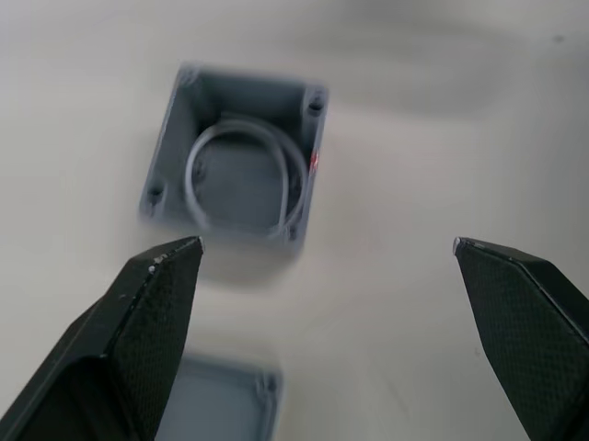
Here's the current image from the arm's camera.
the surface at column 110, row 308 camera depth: 6.2 cm
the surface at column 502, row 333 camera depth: 7.9 cm
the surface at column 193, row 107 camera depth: 18.9 cm
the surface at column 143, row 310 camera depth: 6.4 cm
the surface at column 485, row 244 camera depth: 9.2 cm
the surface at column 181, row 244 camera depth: 9.0 cm
